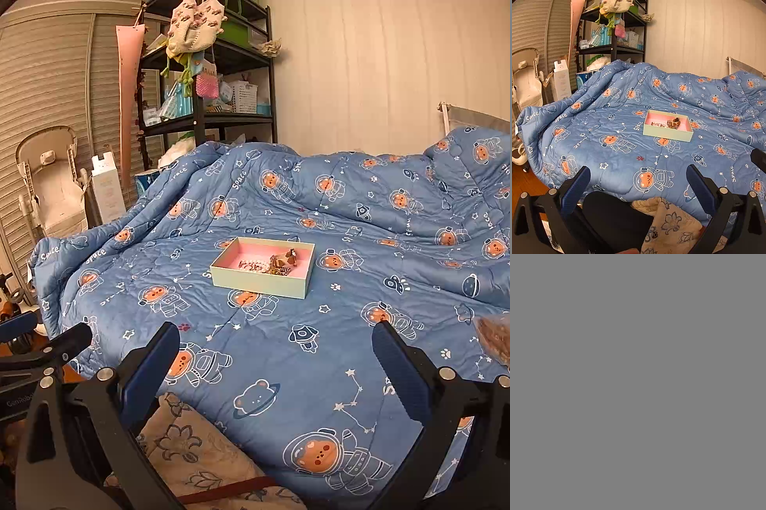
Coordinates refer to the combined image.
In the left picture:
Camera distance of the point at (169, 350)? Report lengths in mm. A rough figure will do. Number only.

102

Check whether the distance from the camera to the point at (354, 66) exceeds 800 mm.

yes

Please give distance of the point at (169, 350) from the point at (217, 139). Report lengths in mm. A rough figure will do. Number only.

1971

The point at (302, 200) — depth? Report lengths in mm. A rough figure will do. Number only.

770

